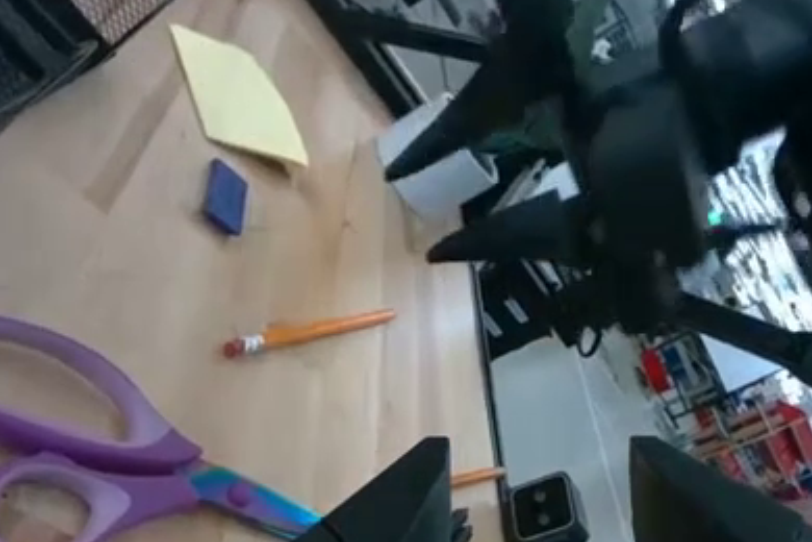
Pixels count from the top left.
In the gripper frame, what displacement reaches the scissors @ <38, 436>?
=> Left: 14.7 cm / down: 4.1 cm / forward: 8.8 cm
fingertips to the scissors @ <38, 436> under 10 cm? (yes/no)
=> No
